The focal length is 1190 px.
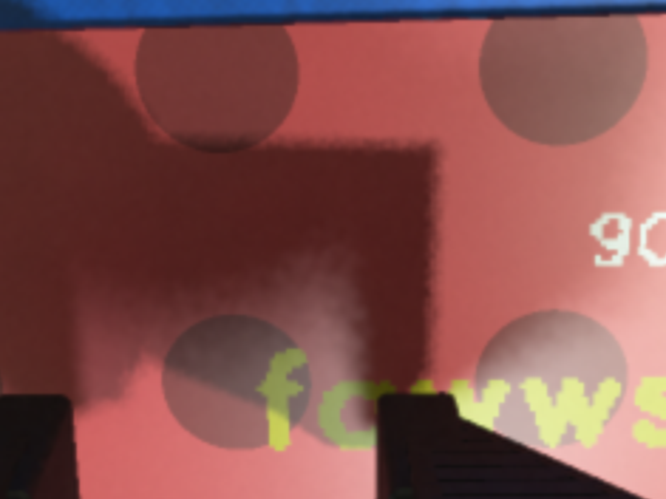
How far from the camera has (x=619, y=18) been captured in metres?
0.138

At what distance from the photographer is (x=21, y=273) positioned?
0.496ft

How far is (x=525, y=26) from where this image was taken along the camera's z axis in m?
0.139

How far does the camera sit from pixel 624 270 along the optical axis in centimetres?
14.8

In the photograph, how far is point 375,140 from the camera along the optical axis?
144mm

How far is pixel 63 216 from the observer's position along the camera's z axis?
0.487 ft

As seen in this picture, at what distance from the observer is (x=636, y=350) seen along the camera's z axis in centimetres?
15.2

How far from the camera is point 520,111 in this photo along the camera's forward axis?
14.2 centimetres
